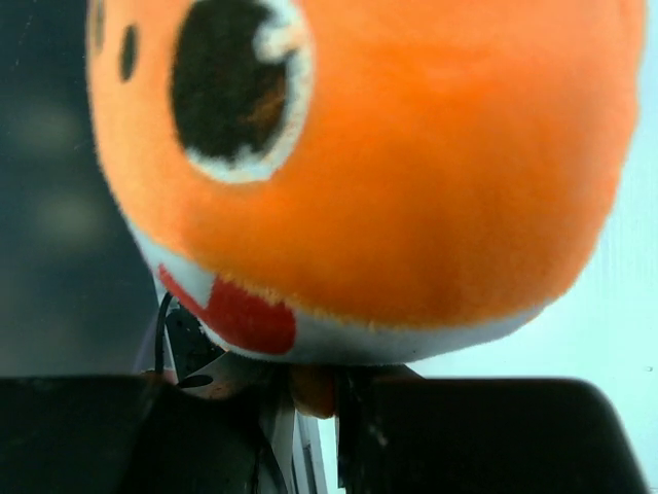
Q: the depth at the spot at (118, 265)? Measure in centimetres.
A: 35.8 centimetres
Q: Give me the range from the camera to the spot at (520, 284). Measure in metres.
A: 0.062 metres
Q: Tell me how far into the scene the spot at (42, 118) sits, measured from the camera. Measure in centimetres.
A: 34.3 centimetres
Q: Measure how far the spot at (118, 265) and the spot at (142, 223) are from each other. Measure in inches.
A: 13.0 inches
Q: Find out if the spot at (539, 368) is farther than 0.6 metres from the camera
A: No
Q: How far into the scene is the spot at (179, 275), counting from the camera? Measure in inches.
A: 2.6 inches
